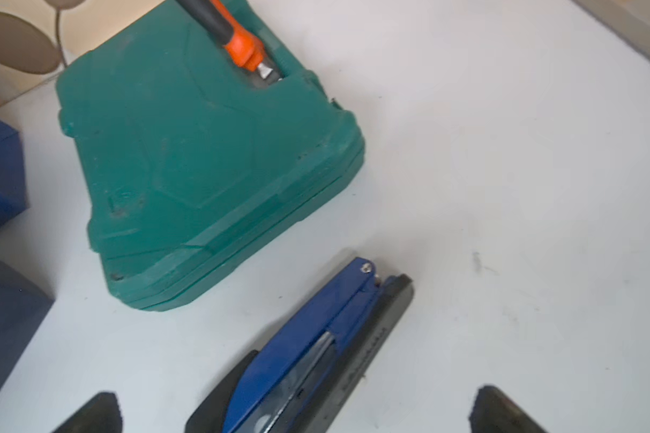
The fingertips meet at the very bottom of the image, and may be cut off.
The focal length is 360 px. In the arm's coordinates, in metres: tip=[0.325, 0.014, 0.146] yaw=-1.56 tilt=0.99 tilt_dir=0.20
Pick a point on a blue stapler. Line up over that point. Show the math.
Blue stapler: at (259, 424)
Spot straight below the gripper: (354, 417)
Gap right in the image ≈ -0.046 m
Gap up in the image ≈ -0.004 m
Image right, in the arm's axes = (cos(yaw), sin(yaw)) = (cos(-1.56), sin(-1.56)) = (0.011, -1.000)
Image up, in the arm's axes = (-sin(yaw), cos(yaw)) = (1.000, 0.011)
Move = gap right · image right + gap up · image up = -0.046 · (0.011, -1.000) + (-0.004) · (1.000, 0.011) = (-0.005, 0.046) m
Goal = tip + move = (0.325, 0.014) + (-0.005, 0.046) = (0.320, 0.060) m
Distance to move = √((-0.005)² + 0.046²) = 0.046 m
Lined up before the move (within 0.02 m)? 0.046 ≥ 0.02, so no
